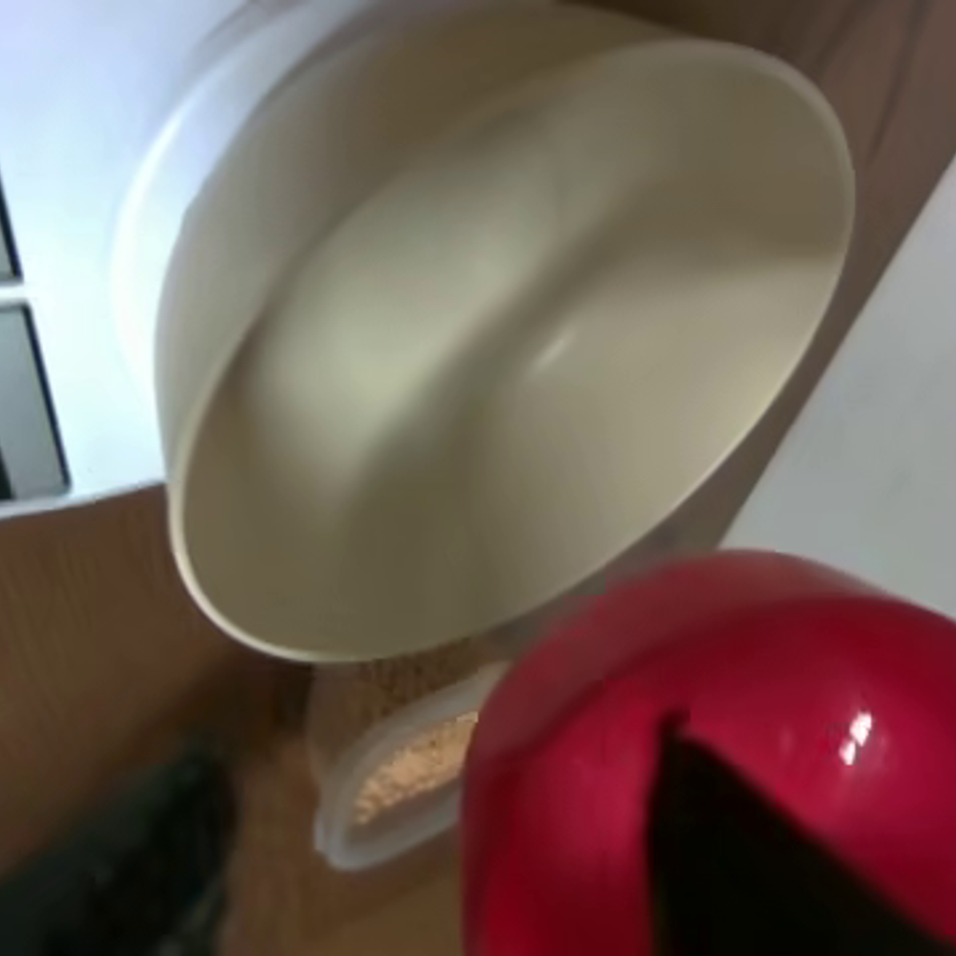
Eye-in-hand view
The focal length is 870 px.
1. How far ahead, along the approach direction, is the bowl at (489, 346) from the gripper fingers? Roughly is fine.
about 0.18 metres
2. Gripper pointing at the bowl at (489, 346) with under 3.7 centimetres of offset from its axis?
yes
